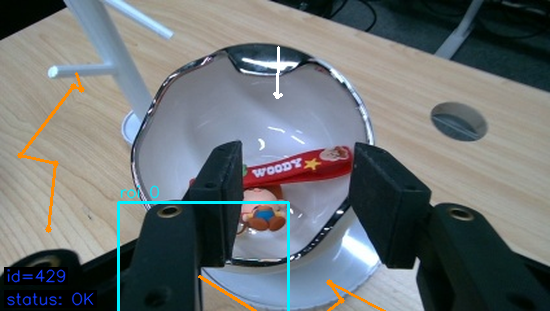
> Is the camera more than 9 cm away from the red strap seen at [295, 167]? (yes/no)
yes
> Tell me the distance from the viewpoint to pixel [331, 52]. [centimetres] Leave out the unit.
33.4
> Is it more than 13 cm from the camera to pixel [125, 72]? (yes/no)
yes
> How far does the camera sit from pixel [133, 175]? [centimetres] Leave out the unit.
14.7
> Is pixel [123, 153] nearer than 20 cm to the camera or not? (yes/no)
no
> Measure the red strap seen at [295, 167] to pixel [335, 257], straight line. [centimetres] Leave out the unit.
6.8
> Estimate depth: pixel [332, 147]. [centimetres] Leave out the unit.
18.5
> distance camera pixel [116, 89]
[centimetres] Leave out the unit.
31.7
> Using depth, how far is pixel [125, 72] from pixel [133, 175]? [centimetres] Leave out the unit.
10.3
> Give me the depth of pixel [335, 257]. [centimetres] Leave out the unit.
18.9
